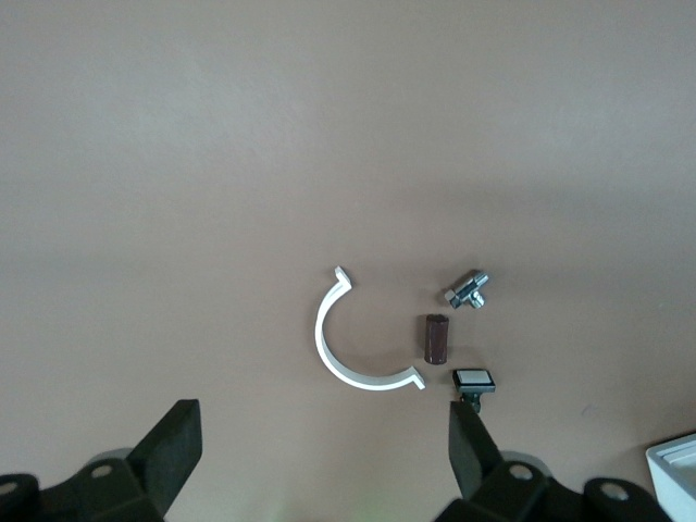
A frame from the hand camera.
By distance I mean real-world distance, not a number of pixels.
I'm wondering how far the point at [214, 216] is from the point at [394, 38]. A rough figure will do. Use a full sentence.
The point at [394, 38] and the point at [214, 216] are 0.30 m apart.
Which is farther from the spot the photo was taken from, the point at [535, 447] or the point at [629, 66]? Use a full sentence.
In this photo, of the point at [535, 447] and the point at [629, 66], the more distant one is the point at [535, 447].
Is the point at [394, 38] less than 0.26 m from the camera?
No.
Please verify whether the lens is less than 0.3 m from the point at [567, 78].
No.
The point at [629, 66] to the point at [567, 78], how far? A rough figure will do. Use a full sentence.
The actual distance between the point at [629, 66] and the point at [567, 78] is close to 0.07 m.
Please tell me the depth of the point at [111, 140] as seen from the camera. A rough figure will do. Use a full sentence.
Looking through the camera, the point at [111, 140] is about 0.51 m away.
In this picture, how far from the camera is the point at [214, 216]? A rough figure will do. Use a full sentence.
The camera is separated from the point at [214, 216] by 0.53 m.
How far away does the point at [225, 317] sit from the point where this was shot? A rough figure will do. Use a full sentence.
Measured from the camera, the point at [225, 317] is 0.57 m away.
